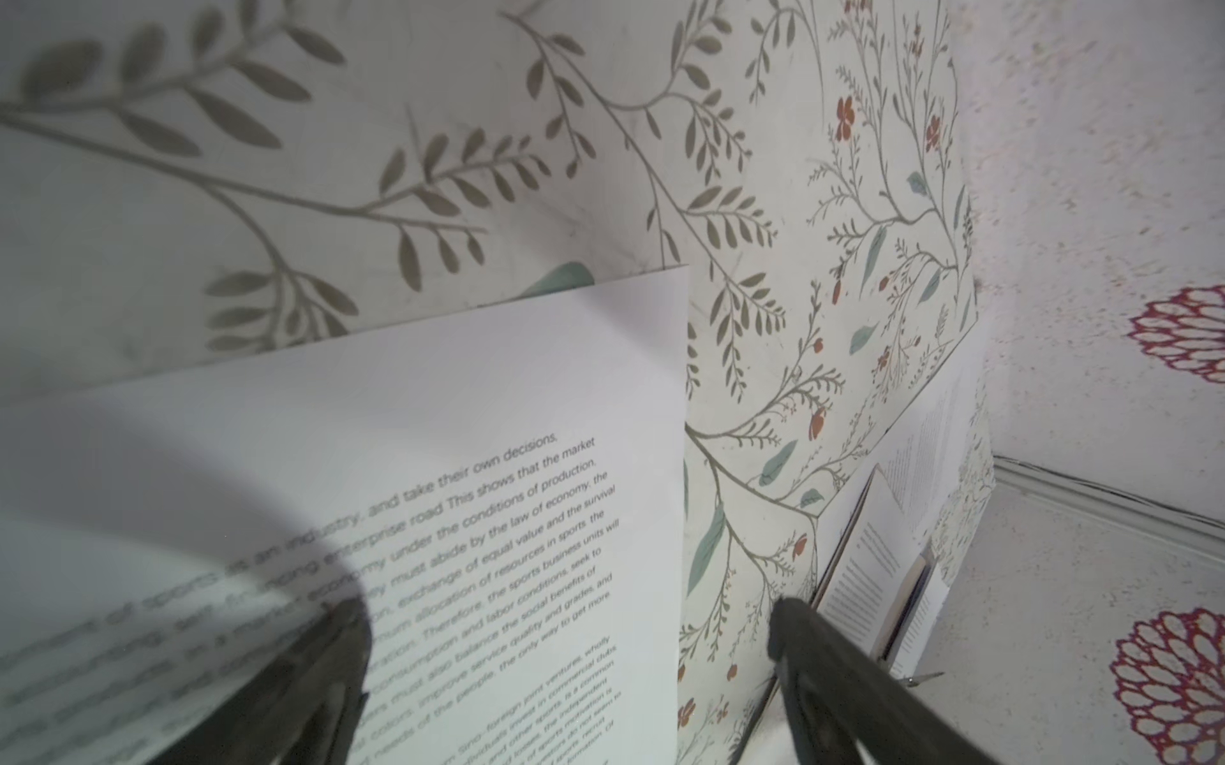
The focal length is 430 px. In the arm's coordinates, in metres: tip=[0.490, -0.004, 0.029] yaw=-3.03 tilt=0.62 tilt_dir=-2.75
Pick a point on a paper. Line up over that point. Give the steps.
Paper: at (440, 466)
Where the gripper would land: (509, 544)
Gap right in the image ≈ -0.016 m
Gap up in the image ≈ 0.029 m
Image right, in the arm's axes = (cos(yaw), sin(yaw)) = (cos(-3.03), sin(-3.03)) = (-0.994, -0.111)
Image up, in the arm's axes = (-sin(yaw), cos(yaw)) = (0.111, -0.994)
Move = gap right × image right + gap up × image up = -0.016 × (-0.994, -0.111) + 0.029 × (0.111, -0.994) = (0.019, -0.027) m
Target = tip + move = (0.490, -0.004) + (0.019, -0.027) = (0.509, -0.031) m
Length of the move = √(0.019² + (-0.027)²) = 0.033 m
Lined up before the move (within 0.02 m)? 0.033 ≥ 0.02, so no
